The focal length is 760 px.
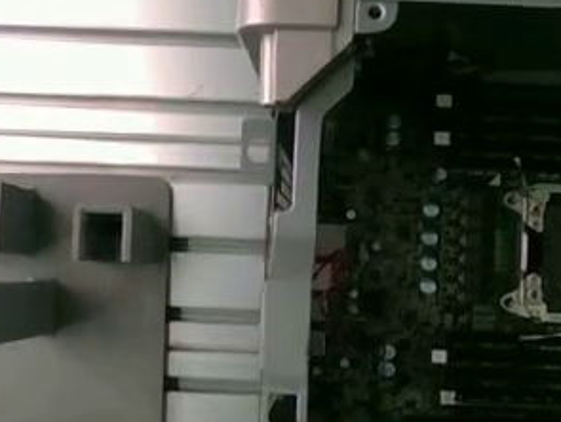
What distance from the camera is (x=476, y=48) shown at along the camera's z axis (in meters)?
0.344

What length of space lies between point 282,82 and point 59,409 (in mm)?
256

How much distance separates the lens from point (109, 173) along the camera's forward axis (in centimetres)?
44.3

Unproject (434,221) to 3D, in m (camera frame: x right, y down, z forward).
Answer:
(0.084, 0.006, 0.405)

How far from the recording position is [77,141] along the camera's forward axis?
44.8 cm

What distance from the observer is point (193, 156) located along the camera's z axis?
44.1 centimetres

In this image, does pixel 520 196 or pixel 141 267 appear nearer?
pixel 520 196

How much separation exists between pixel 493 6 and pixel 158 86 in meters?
0.231

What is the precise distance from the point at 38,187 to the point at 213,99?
11.1 centimetres

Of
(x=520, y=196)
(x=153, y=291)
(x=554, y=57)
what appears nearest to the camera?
(x=554, y=57)

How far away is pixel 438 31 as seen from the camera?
1.024 feet

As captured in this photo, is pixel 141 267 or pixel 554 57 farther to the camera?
pixel 141 267

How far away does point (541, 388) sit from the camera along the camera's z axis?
39.4 cm

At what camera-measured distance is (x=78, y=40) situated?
0.453 m

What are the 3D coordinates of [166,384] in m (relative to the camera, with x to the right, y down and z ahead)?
(-0.065, 0.099, 0.433)

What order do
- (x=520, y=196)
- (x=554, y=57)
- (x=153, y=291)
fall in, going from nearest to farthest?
(x=554, y=57), (x=520, y=196), (x=153, y=291)

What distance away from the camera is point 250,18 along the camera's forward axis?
10.76 inches

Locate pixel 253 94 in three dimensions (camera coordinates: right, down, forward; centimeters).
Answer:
(-1.5, -6.7, 44.2)

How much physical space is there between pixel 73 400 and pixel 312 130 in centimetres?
23.9

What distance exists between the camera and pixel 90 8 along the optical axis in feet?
1.490

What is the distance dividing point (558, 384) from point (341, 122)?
0.605 ft

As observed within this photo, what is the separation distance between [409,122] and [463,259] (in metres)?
0.080

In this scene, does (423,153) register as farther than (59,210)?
No
